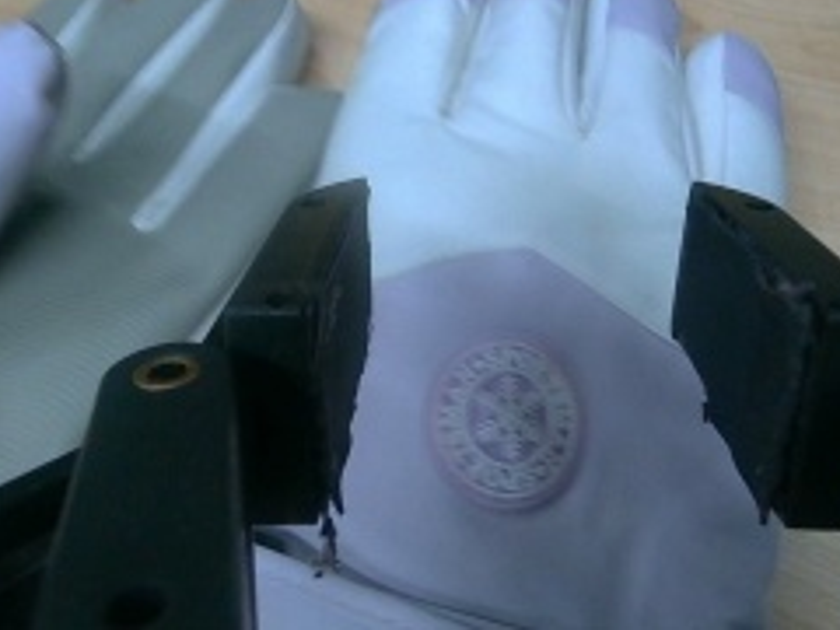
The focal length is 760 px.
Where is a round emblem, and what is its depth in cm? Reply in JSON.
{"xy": [505, 411], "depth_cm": 13.6}
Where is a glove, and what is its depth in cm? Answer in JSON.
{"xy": [551, 509], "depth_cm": 13.2}
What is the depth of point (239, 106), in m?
0.200
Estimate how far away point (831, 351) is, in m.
0.070
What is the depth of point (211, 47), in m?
0.212
